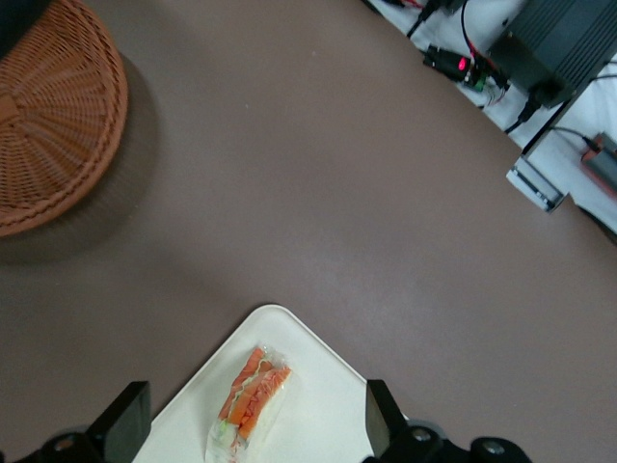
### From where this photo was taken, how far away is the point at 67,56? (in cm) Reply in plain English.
Measured from the camera, the point at 67,56 is 43.2 cm away.

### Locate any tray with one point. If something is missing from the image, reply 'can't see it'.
318,358

